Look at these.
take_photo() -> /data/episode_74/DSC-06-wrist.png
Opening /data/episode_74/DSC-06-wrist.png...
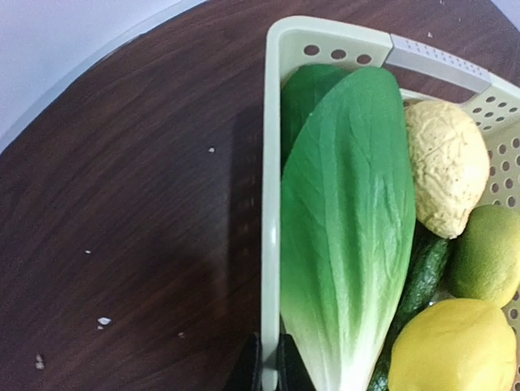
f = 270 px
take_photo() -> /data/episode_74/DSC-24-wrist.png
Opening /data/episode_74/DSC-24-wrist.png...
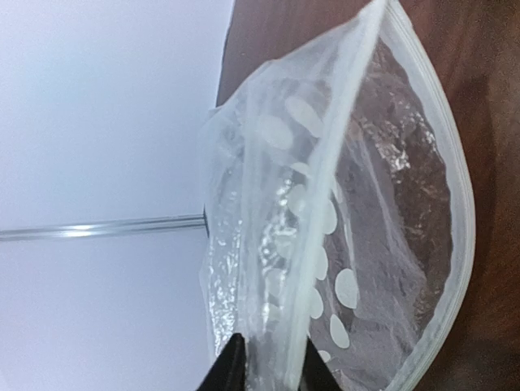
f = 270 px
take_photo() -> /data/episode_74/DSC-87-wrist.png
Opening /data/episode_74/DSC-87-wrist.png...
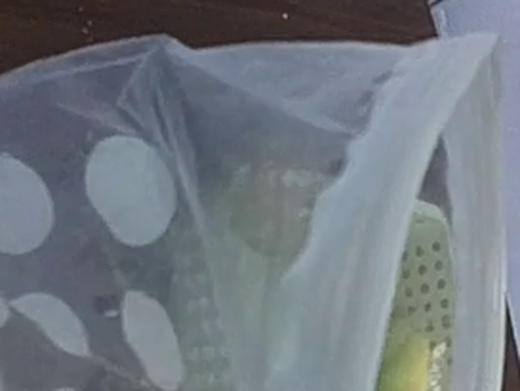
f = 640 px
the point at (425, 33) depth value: 0.73 m
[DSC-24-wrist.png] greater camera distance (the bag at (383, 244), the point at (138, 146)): the point at (138, 146)
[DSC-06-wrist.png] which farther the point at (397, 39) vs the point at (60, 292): the point at (60, 292)
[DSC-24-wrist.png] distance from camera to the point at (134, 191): 0.69 m
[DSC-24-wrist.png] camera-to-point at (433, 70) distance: 0.11 m
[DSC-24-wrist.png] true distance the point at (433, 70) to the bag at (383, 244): 0.10 m
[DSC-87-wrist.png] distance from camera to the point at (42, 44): 0.39 m
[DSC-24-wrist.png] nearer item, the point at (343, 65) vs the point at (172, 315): the point at (343, 65)
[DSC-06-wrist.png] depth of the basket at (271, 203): 0.09 m
